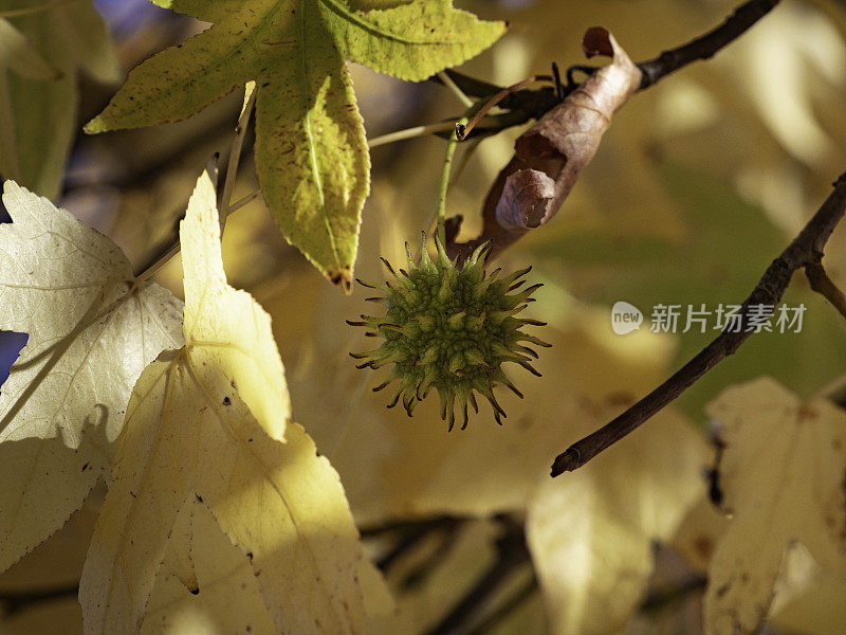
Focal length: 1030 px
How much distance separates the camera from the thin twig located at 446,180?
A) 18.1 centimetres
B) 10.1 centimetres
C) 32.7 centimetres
A) 18.1 centimetres
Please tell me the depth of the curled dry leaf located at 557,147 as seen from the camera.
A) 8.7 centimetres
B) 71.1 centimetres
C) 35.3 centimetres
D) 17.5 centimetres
D) 17.5 centimetres
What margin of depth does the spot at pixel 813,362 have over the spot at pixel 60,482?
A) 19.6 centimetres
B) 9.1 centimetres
B) 9.1 centimetres
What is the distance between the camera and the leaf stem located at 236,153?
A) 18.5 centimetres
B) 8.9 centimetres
A) 18.5 centimetres
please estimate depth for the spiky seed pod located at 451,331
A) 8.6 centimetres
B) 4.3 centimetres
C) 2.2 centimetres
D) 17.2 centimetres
D) 17.2 centimetres
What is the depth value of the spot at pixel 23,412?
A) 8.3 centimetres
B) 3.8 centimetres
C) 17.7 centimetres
C) 17.7 centimetres
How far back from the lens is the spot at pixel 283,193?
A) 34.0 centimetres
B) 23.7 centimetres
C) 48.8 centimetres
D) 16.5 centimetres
D) 16.5 centimetres
